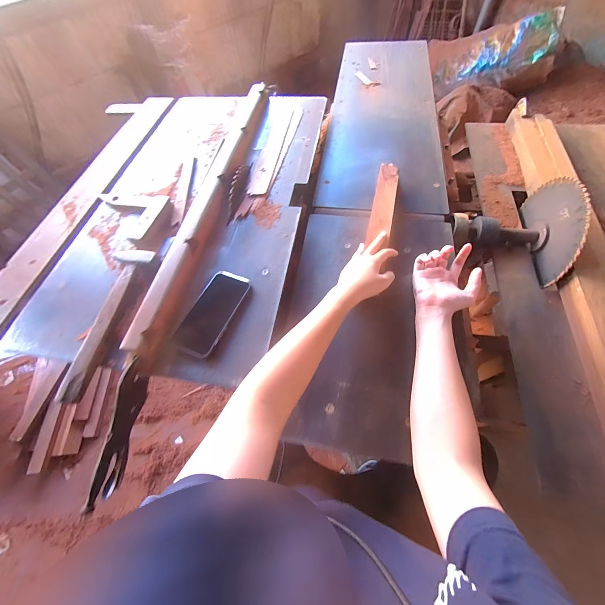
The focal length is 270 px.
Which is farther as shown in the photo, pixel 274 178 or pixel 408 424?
pixel 274 178

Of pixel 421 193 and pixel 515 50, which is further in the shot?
pixel 515 50

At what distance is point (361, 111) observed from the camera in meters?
0.864

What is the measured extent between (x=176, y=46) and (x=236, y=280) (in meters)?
1.993

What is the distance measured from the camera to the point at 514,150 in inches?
30.19

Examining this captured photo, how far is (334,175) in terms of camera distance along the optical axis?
70.8 centimetres

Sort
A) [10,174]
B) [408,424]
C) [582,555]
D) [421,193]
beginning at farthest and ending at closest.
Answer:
1. [10,174]
2. [582,555]
3. [421,193]
4. [408,424]

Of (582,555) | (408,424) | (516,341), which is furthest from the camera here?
(582,555)

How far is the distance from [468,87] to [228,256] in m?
2.120

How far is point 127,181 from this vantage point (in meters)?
0.691

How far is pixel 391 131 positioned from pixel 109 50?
6.442 feet

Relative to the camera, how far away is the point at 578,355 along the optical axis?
1.585 ft

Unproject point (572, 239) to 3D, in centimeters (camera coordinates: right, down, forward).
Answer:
(53.4, -12.4, 52.5)

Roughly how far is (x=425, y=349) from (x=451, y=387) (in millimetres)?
68

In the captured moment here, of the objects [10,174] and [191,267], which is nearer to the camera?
[191,267]

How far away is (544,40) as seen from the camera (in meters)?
1.575

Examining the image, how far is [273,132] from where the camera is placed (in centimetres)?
75.4

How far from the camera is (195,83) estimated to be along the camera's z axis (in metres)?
1.768

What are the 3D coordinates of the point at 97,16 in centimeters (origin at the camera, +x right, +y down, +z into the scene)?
(-117.4, -163.9, 151.8)

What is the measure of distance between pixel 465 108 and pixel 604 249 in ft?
5.469

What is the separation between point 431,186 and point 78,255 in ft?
2.730

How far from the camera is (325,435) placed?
16.26 inches

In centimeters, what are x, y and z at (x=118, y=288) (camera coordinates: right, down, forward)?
(-34.4, -2.6, 49.6)
